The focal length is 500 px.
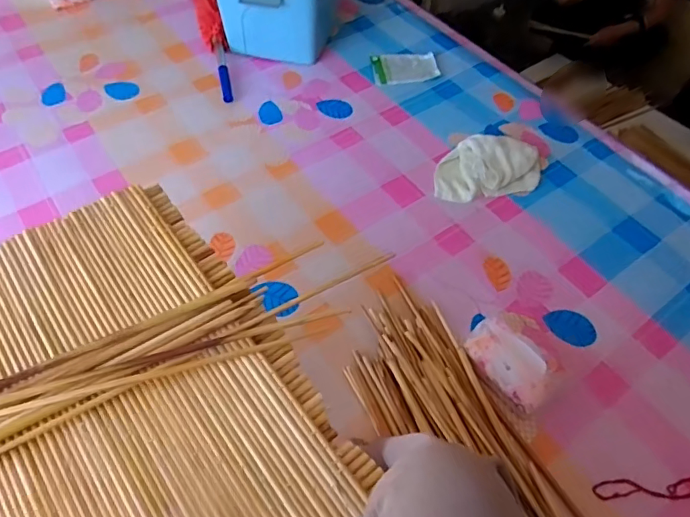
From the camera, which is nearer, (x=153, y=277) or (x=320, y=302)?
(x=153, y=277)

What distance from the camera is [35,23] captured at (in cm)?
124.2

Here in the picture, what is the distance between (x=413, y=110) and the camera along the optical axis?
3.796 ft

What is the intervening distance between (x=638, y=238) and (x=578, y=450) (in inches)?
17.79

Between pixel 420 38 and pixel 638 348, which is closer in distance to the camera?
pixel 638 348

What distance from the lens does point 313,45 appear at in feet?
3.892

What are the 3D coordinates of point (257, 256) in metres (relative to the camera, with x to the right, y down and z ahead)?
(-0.163, -0.003, 0.915)

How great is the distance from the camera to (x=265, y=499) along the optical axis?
0.468 metres

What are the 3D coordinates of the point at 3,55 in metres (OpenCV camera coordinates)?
(-0.818, -0.487, 1.172)

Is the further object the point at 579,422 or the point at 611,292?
the point at 611,292

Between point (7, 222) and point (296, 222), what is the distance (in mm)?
549

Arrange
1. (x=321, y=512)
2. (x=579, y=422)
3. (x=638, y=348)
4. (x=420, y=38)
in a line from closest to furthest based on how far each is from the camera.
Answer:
(x=321, y=512), (x=579, y=422), (x=638, y=348), (x=420, y=38)

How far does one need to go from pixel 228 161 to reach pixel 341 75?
0.372 m

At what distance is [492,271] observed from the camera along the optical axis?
3.038 ft

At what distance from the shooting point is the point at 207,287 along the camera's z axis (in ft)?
1.919

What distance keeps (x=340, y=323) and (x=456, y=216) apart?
0.335 metres

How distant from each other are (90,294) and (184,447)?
0.709ft

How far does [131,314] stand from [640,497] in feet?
2.428

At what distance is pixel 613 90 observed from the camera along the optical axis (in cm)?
186.9

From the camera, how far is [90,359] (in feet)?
1.696

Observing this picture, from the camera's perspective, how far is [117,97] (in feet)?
3.684

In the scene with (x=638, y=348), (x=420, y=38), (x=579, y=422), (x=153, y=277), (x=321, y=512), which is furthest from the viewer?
(x=420, y=38)

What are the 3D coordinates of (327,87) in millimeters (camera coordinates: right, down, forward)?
(-42, -410, 1185)
